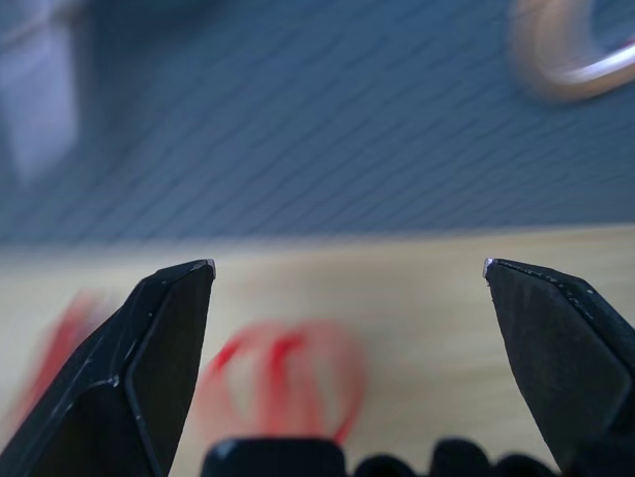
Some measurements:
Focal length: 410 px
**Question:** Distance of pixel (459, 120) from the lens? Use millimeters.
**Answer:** 281 mm

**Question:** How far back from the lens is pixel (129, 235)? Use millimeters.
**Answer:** 283 mm

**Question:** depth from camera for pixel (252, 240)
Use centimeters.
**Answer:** 28.8 cm

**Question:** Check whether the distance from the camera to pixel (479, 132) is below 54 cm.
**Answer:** yes

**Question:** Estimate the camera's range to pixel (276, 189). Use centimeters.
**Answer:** 29.0 cm

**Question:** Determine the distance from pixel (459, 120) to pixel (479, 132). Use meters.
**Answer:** 0.022 m

